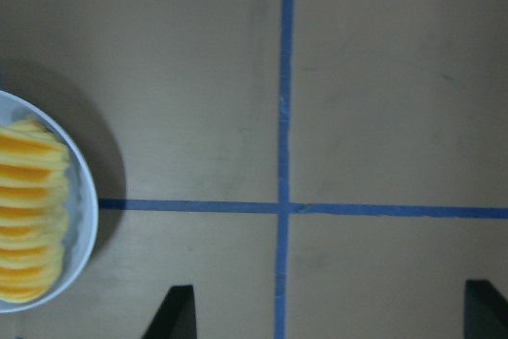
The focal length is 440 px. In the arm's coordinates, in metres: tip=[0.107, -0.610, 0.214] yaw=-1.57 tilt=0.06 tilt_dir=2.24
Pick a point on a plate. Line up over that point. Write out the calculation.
Plate: pixel (7, 108)
Where the gripper would land: (322, 167)
Offset right in the picture ≈ -0.265 m
Offset up in the picture ≈ 0.056 m
Picture right, in the arm's axes = (cos(yaw), sin(yaw)) = (cos(-1.57), sin(-1.57)) = (0.001, -1.000)
Picture up, in the arm's axes = (-sin(yaw), cos(yaw)) = (1.000, 0.001)
Move = offset right × picture right + offset up × picture up = -0.265 × (0.001, -1.000) + 0.056 × (1.000, 0.001) = (0.056, 0.265) m
Goal = tip + move = (0.107, -0.610) + (0.056, 0.265) = (0.163, -0.345) m
Length of the move = √(0.056² + 0.265²) = 0.271 m
Lined up already (within 0.02 m)? 0.271 ≥ 0.02, so no
